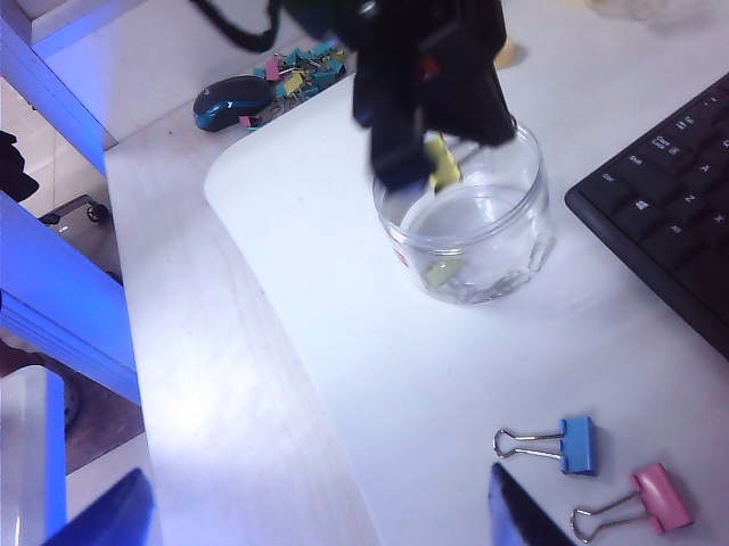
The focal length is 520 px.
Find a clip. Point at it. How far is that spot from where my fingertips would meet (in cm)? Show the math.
Where the fingertips would meet: at (322, 472), depth ~ 9.6 cm
Clip: at (575, 437), depth ~ 25.2 cm
Ahead = object depth - fingertip depth = 25.2 - 9.6 = 15.6 cm
Right of the fingertips ~ 10.8 cm
Down from the fingertips ~ 4.3 cm
Distance = sqrt(ahead**2 + right**2 + down**2) = sqrt(15.6**2 + 10.8**2 + 4.3**2) = 19.5 cm
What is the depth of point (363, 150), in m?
0.43
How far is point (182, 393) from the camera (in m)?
0.42
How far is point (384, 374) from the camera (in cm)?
31.3
